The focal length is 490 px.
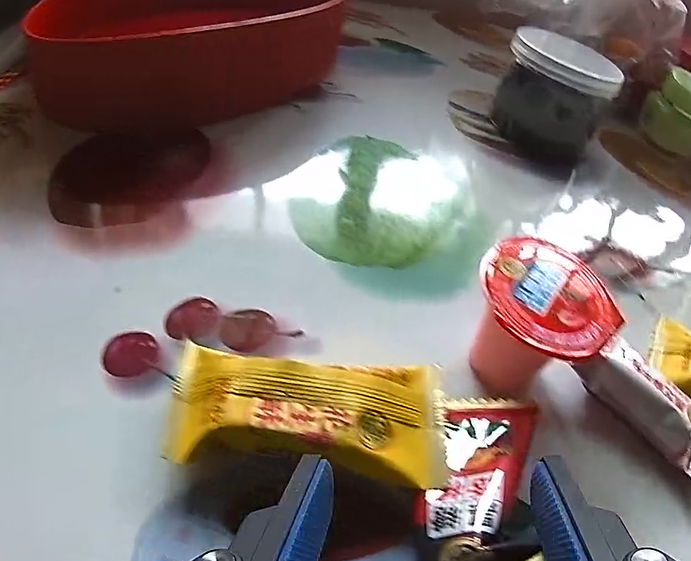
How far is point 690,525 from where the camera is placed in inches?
5.01

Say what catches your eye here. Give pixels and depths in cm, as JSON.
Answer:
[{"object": "yellow packet", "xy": [304, 411], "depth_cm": 12.8}, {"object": "red-and-black triangular packet", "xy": [475, 487], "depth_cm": 11.9}, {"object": "red oval tub", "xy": [185, 33], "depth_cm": 20.1}]

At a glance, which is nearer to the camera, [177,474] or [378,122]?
[177,474]

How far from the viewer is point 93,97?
218 millimetres

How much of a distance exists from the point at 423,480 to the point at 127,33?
0.376 metres

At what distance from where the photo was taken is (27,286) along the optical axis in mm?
167

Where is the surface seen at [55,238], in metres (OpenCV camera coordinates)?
(-0.126, -0.022, 0.185)

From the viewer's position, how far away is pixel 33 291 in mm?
166

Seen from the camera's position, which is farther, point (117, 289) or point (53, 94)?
point (53, 94)

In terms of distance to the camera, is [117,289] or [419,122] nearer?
[117,289]

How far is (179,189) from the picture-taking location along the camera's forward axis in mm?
210

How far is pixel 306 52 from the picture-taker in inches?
9.96

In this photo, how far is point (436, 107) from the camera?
288 millimetres

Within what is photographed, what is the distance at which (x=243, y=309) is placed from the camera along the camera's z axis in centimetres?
17.2

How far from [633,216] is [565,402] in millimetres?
148

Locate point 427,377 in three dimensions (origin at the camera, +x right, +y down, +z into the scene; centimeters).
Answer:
(2.5, 2.9, 14.5)

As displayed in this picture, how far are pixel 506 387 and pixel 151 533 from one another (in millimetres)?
123

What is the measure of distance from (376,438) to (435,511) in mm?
25
